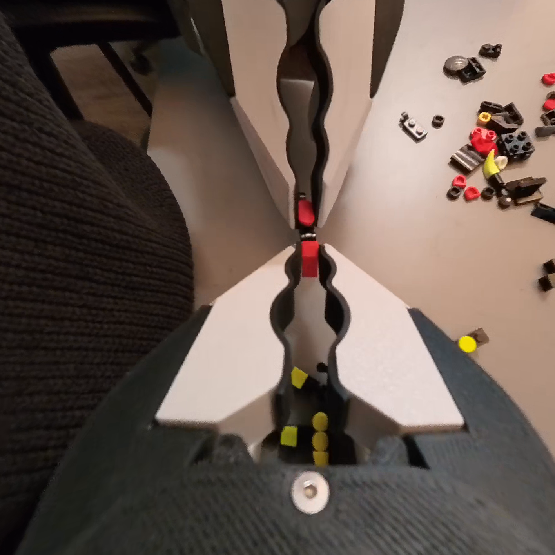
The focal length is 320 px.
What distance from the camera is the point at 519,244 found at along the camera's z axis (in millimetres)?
171

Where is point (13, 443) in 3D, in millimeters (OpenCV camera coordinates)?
(-86, 55, 116)

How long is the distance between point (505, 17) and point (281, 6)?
222mm

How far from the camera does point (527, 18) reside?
22.0 centimetres

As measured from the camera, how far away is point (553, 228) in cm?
17.0

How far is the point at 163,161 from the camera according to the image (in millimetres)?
235

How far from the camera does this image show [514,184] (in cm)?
17.9

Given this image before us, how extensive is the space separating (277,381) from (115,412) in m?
0.033

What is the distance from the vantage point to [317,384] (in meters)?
0.162

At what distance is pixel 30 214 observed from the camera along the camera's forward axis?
0.433 ft

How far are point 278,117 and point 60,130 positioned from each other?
0.091m

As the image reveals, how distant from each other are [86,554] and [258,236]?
0.170m

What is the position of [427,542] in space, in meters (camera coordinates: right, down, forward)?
(0.022, 0.037, 0.043)

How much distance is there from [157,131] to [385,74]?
17.5cm

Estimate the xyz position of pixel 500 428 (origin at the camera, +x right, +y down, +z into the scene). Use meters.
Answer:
(0.045, 0.030, 0.059)

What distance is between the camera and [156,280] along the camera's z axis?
0.552ft

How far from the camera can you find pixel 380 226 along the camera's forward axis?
7.52 inches

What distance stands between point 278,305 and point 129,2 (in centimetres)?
27.1
